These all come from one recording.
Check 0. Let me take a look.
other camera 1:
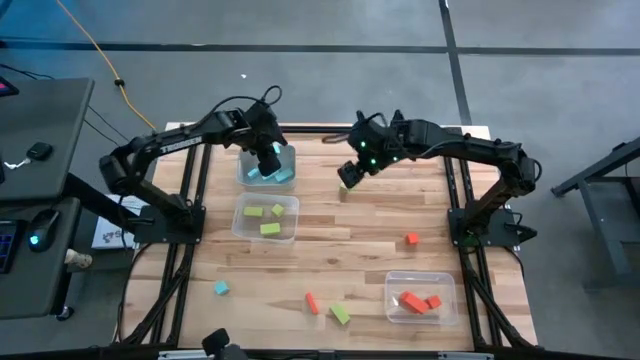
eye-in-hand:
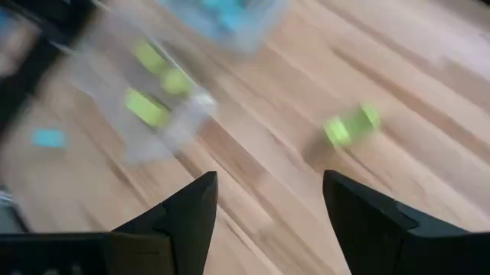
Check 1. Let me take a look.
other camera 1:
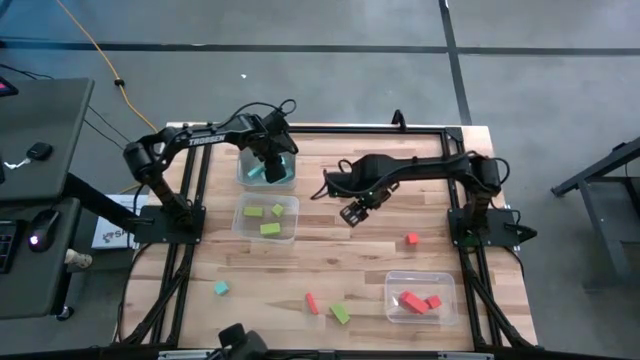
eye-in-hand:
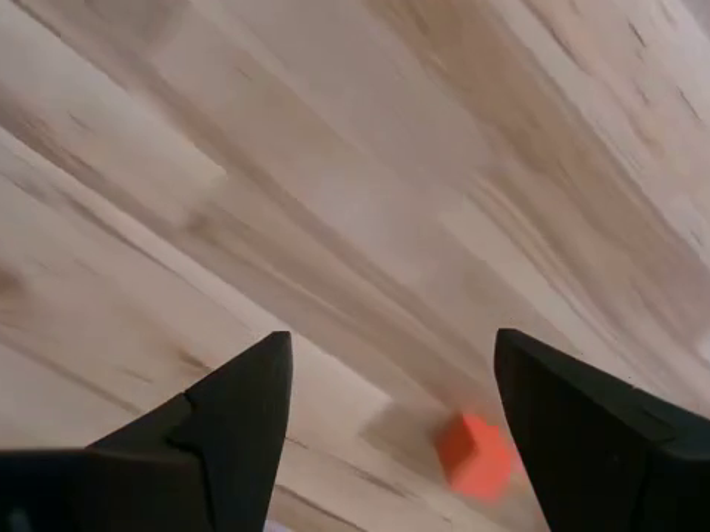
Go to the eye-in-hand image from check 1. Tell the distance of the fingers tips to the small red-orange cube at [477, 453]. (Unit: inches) 6.7 in
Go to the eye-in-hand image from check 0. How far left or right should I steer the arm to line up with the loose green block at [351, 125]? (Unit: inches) Right by 4.6 in
